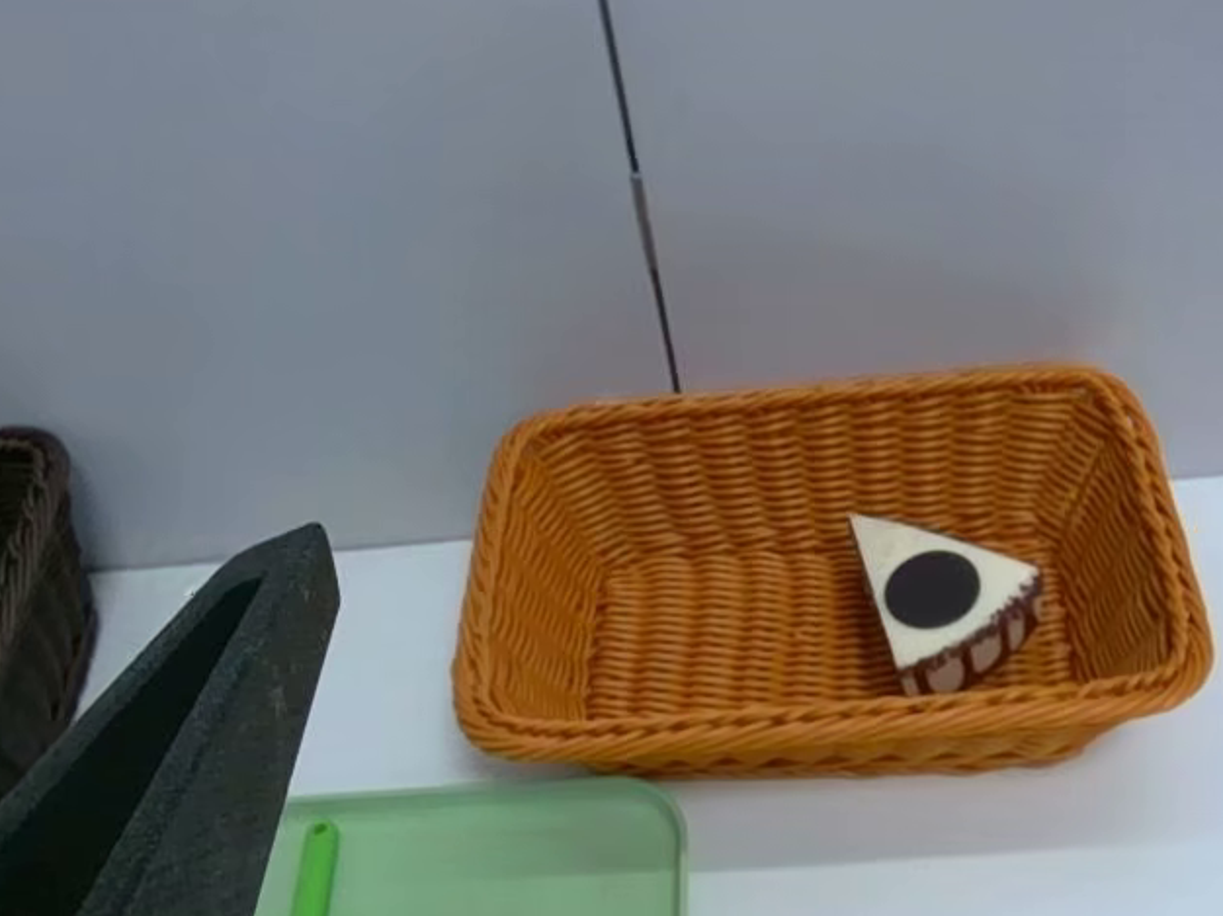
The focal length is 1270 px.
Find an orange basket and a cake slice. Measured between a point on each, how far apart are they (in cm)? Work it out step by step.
Orange basket: at (671, 637), depth ≈ 61.5 cm
Cake slice: at (958, 594), depth ≈ 53.6 cm
Difference in the image plane ≈ 12.5 cm
Depth difference = 61.5 − 53.6 = 7.9 cm
Straight-line distance = √(difference in the image plane² + depth difference²) = √(12.5² + 7.9²) = 14.8 cm
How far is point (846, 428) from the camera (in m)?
0.603
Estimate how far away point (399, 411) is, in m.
0.621
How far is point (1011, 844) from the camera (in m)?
0.532
